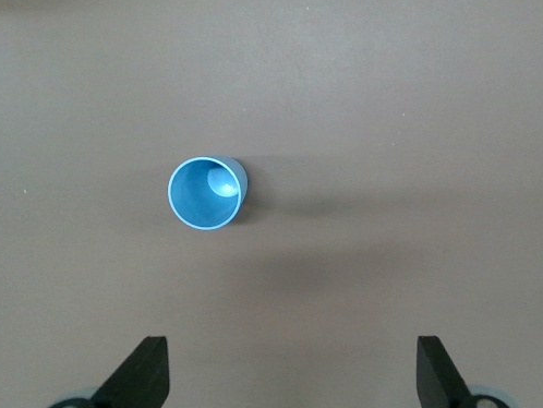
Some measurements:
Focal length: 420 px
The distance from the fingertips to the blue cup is 40.8 cm.
